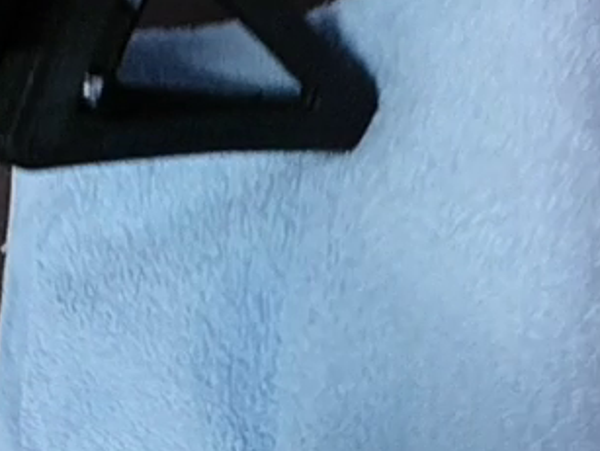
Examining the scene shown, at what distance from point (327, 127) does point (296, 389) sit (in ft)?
0.198

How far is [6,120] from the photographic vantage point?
4.64 inches

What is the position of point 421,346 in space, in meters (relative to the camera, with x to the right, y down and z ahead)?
(0.025, 0.025, 0.135)

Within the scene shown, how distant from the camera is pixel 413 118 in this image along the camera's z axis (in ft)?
0.470

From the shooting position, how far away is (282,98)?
150 millimetres

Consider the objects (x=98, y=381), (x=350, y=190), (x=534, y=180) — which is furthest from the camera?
(x=98, y=381)

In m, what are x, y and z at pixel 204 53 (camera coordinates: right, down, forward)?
(-0.025, -0.045, 0.168)

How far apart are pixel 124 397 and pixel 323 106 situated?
0.304 feet

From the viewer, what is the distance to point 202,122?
13.8 cm

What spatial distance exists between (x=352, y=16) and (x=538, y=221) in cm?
6.8

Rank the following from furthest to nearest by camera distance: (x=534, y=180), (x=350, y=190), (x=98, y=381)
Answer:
(x=98, y=381)
(x=350, y=190)
(x=534, y=180)

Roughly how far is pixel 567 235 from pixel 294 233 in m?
0.066

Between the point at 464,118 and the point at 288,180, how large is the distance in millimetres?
49

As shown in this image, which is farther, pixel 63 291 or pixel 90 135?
pixel 63 291

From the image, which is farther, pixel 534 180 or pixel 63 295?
pixel 63 295

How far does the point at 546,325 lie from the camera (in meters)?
0.120

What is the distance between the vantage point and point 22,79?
0.116 metres

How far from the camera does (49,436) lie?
17.8 cm

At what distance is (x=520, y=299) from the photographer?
0.123 m

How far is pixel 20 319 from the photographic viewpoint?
0.622 feet

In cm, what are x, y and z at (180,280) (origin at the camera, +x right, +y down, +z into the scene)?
(-3.1, 1.4, 17.0)

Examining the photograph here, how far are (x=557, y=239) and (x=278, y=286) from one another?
68mm
